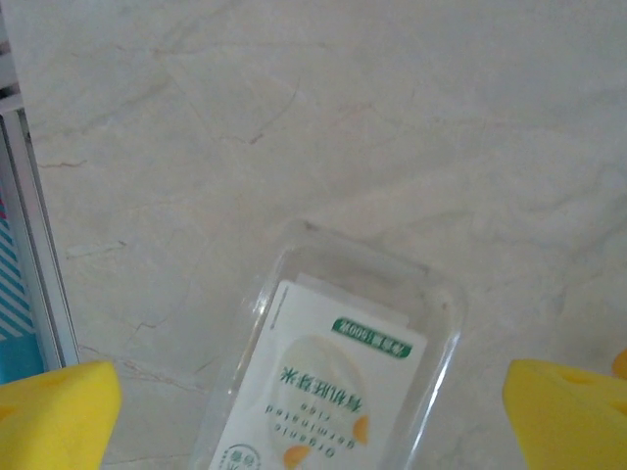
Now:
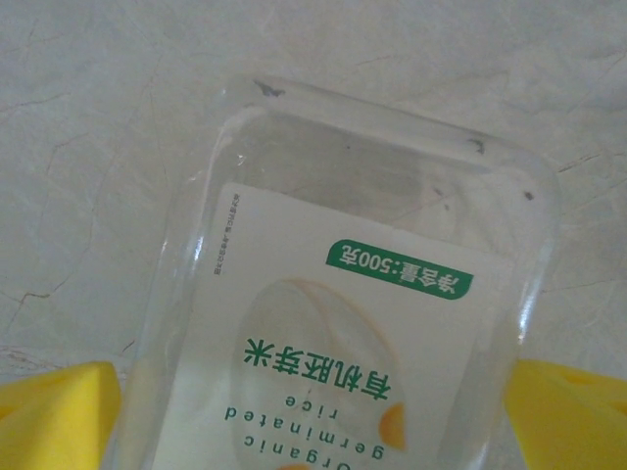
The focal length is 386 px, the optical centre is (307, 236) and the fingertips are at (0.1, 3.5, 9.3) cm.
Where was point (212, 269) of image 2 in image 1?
[269, 326]
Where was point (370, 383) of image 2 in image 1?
[350, 401]
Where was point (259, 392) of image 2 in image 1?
[286, 399]
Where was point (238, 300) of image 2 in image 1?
[281, 344]
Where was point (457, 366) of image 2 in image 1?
[400, 397]
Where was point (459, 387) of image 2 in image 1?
[400, 409]
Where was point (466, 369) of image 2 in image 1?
[405, 400]
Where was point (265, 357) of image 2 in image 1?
[292, 379]
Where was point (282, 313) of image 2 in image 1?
[304, 354]
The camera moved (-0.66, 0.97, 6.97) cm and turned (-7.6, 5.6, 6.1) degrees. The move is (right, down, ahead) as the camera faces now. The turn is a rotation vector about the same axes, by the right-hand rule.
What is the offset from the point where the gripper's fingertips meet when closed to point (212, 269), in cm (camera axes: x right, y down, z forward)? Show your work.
Same point in image 1: (269, 326)
Lens distortion: small
Corrected for the turn = (269, 326) rotated by (7.6, -5.6, -6.1) degrees = (239, 280)
Disparity in x = 239 - 212 = 27 px
Pixels from centre = 239 - 307 = -68 px
Depth = (focal length * move right - pixels from centre * move ahead) / disparity = (386 * (-0.66) - (-68) * 6.97) / 27 = (-254.76 - (-473.96)) / 27 = 219.2 / 27 = 8.1 cm
Right of the camera = (x - centre x) * depth / focal length = (212 - 307) * 8.1 / 386 = -2.0 cm
Down from the camera = (y - centre y) * depth / focal length = (269 - 236) * 8.1 / 386 = 0.7 cm
Offset = (right, down, depth) - fingertips = (-2.0, 0.7, 8.1) - (0.1, 3.5, 9.3) = (-2.1, -2.8, -1.2) cm
Is that point where the fingertips would close? no
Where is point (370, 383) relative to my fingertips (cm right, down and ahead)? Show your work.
Same point in image 1: (350, 401)
Lens distortion: small
Corrected for the turn = (350, 401) rotated by (7.6, -5.6, -6.1) degrees = (325, 339)
Disparity in x = 325 - 370 = -45 px
Pixels from centre = 325 - 307 = 18 px
Depth = (focal length * move right - pixels from centre * move ahead) / disparity = (386 * (-0.66) - 18 * 6.97) / (-45) = (-254.76 - 125.46) / (-45) = -380.22 / (-45) = 8.4 cm
Right of the camera = (x - centre x) * depth / focal length = (370 - 307) * 8.4 / 386 = 1.4 cm
Down from the camera = (y - centre y) * depth / focal length = (383 - 236) * 8.4 / 386 = 3.2 cm
Offset = (right, down, depth) - fingertips = (1.4, 3.2, 8.4) - (0.1, 3.5, 9.3) = (1.3, -0.3, -0.9) cm
Is that point where the fingertips would close? yes
